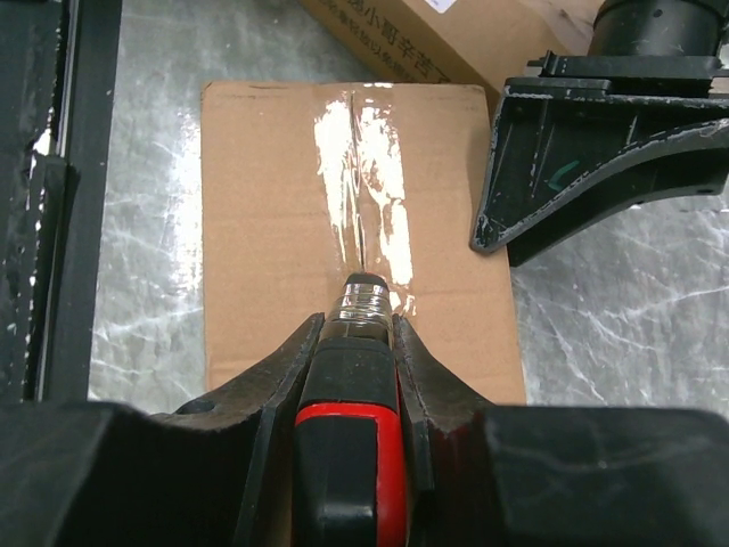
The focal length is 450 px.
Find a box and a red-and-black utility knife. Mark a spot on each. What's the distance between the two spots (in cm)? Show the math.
Box: pixel (325, 176), depth ≈ 23.6 cm
Red-and-black utility knife: pixel (347, 435), depth ≈ 7.8 cm
Gap in the image plane ≈ 8.1 cm
Depth gap = 23.6 - 7.8 = 15.8 cm
Distance = √(gap in the image plane² + depth gap²) = √(8.1² + 15.8²) = 17.8 cm
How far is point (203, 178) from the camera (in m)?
0.224
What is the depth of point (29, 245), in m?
0.304
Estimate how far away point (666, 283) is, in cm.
37.8
